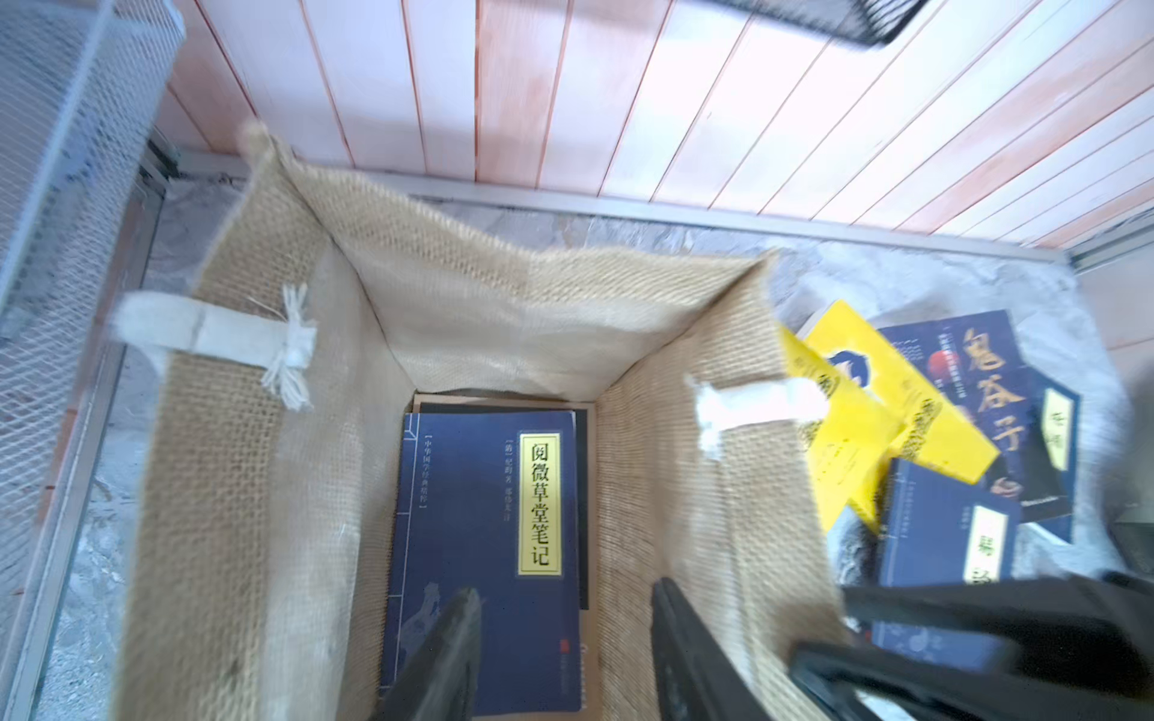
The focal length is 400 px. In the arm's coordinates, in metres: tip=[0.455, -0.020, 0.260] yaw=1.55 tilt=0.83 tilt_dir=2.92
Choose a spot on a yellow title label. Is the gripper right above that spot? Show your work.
Yellow title label: at (540, 505)
Going straight down, the gripper lands at: (506, 547)
Gap right in the picture ≈ 0.022 m
Gap up in the picture ≈ 0.025 m
Picture right, in the arm's axes = (cos(yaw), sin(yaw)) = (cos(1.55), sin(1.55)) = (0.021, 1.000)
Picture up, in the arm's axes = (-sin(yaw), cos(yaw)) = (-1.000, 0.021)
Move = gap right × picture right + gap up × picture up = 0.022 × (0.021, 1.000) + 0.025 × (-1.000, 0.021) = (-0.025, 0.023) m
New position = tip + move = (0.455, -0.020) + (-0.025, 0.023) = (0.430, 0.003) m
Length of the move = √((-0.025)² + 0.023²) = 0.034 m
Lined up (within 0.02 m)? 0.034 ≥ 0.02, so no
